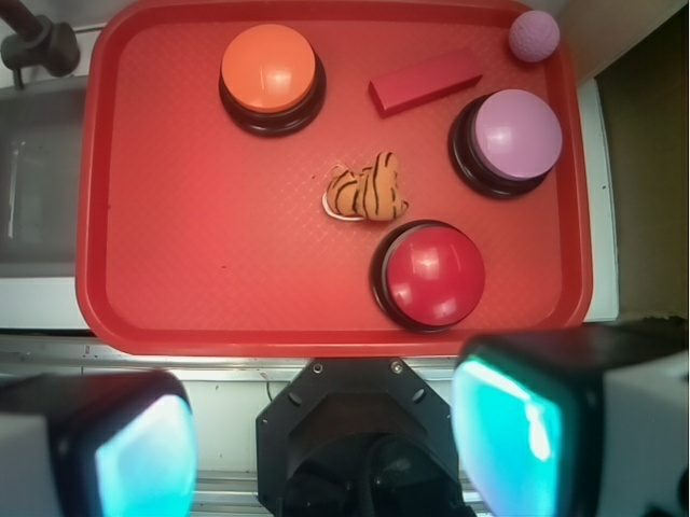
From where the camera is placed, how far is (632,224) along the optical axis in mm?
285

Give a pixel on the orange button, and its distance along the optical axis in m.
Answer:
(268, 68), 0.259 m

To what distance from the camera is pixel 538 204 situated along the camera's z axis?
0.961ft

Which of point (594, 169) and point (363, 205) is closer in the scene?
point (363, 205)

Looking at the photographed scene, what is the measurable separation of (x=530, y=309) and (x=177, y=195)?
30.4 cm

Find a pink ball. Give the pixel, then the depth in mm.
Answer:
(534, 35), 275 mm

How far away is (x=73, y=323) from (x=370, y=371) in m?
0.242

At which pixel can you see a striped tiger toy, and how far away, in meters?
(366, 193), 0.252 meters

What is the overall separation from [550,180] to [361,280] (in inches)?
7.26

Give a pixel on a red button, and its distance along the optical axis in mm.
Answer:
(433, 271), 248 mm

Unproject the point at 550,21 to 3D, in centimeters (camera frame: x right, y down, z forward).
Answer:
(18.6, -20.3, 27.2)

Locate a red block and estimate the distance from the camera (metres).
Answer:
[425, 82], 0.282 metres

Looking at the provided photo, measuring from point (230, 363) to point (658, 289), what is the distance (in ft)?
1.145

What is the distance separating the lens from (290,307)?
0.281m

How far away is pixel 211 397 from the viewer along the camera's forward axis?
0.909 ft

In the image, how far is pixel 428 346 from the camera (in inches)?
10.74

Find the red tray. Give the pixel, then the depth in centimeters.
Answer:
(205, 259), 28.1 centimeters

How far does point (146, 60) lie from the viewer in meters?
0.290

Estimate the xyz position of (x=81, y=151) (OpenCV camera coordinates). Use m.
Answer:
(-0.198, -0.090, 0.273)

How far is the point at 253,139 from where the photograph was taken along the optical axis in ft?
0.944

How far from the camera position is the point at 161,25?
29.2 cm
